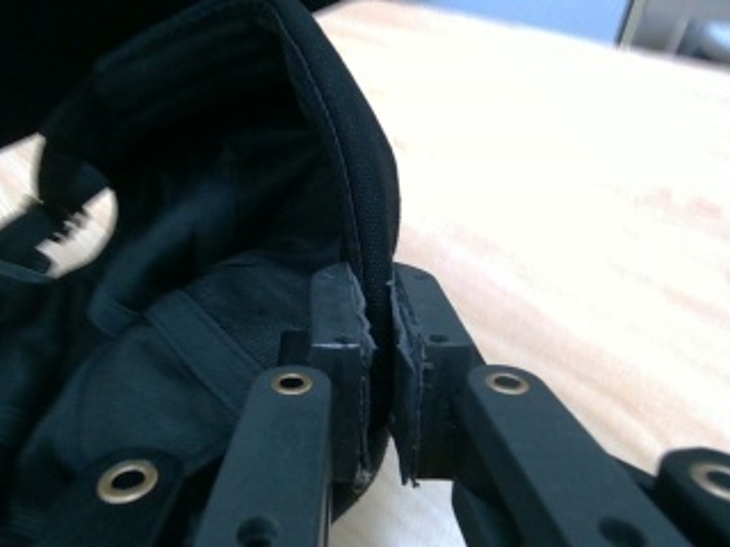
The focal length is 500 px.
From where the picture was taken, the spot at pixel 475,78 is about 40.5 centimeters away.
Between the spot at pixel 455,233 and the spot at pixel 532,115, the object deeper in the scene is the spot at pixel 532,115.
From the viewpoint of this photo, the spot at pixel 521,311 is 23.3 centimeters away.
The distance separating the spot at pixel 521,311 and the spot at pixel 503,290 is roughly 1.4 centimeters.
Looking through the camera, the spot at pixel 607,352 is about 21.7 centimeters away.
